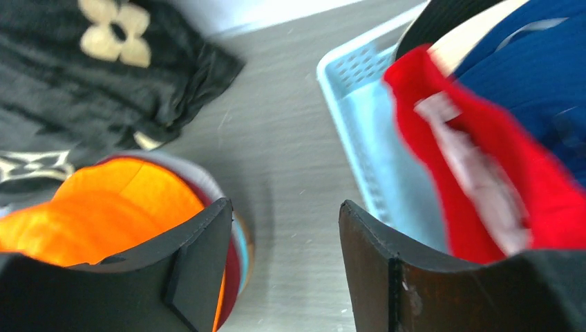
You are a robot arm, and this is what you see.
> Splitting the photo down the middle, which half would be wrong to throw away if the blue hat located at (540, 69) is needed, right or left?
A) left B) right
B
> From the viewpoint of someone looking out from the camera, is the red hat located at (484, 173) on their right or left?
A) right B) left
A
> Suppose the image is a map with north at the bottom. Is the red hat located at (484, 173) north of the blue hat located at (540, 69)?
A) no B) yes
B
